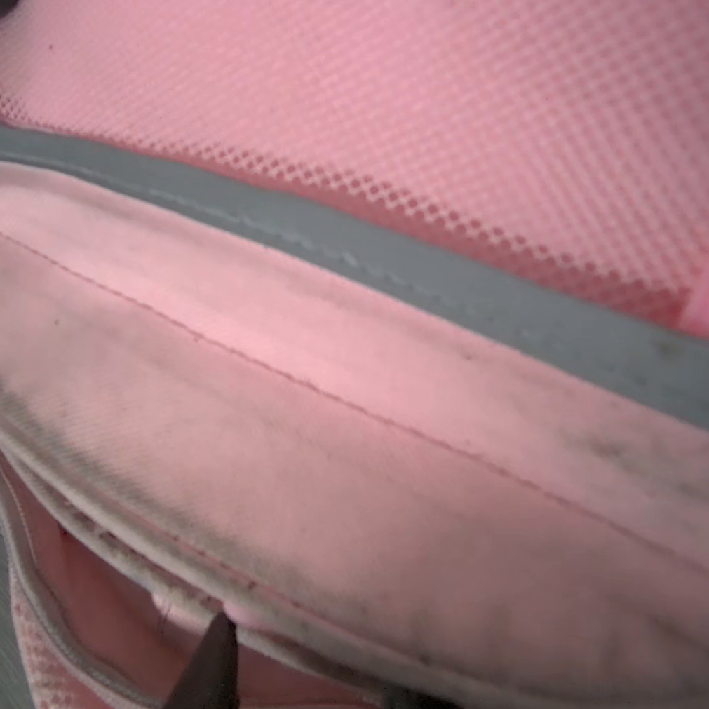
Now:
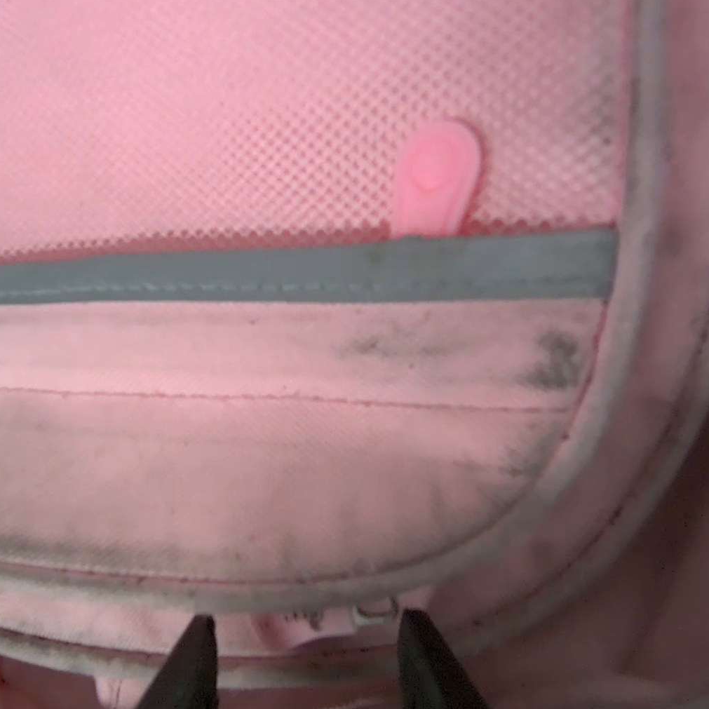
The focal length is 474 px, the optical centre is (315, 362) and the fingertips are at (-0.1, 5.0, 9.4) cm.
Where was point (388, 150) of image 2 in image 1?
out of view
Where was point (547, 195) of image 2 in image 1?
out of view
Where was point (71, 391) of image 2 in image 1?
[205, 336]
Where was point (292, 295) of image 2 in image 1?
[529, 346]
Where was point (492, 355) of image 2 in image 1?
out of view
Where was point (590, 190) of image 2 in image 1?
out of view
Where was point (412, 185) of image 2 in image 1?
out of view
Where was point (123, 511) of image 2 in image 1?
[246, 504]
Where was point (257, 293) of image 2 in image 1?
[484, 325]
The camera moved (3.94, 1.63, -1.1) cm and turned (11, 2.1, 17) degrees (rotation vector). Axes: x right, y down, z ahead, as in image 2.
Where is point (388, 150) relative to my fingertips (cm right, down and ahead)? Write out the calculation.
Same point in image 1: out of view, so can't triangulate
Depth by eye ≈ 8.5 cm
Right of the camera ≈ 1.3 cm
Down from the camera ≈ -3.6 cm
From the fingertips = (right, down, depth) − fingertips = (1.3, -3.6, 8.5) − (-0.1, 5.0, 9.4) = (1.4, -8.6, -0.9) cm
Is that point where the fingertips would close? no
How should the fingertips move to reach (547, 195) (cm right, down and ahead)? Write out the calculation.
Same point in image 1: out of view, so can't triangulate
Depth by eye ≈ 7.7 cm
Right of the camera = (x − centre x) × depth ÷ focal length = (547 − 315) × 7.7 ÷ 474 = 3.8 cm
Down from the camera = (y − centre y) × depth ÷ focal length = (195 − 362) × 7.7 ÷ 474 = -2.7 cm
From the fingertips = (right, down, depth) − fingertips = (3.8, -2.7, 7.7) − (-0.1, 5.0, 9.4) = (3.9, -7.7, -1.7) cm
Is that point where the fingertips would close? no
